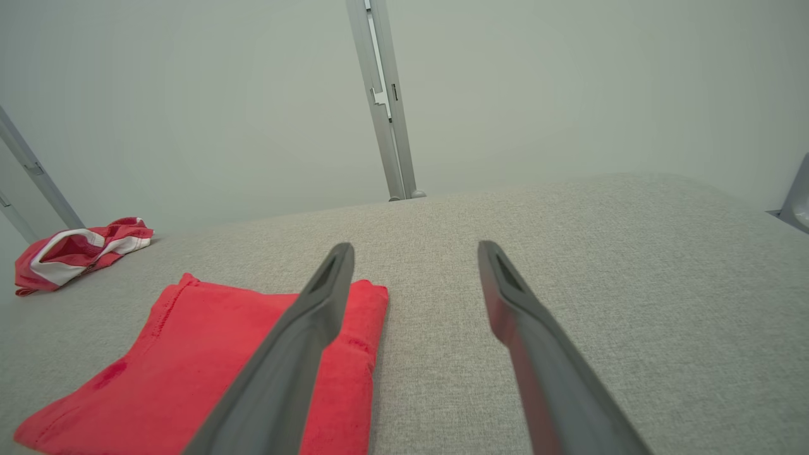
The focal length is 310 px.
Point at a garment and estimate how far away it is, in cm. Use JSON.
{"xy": [77, 251], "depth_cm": 42.5}
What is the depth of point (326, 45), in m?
0.59
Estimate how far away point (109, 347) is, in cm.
28.9
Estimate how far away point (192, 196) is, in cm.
79.0
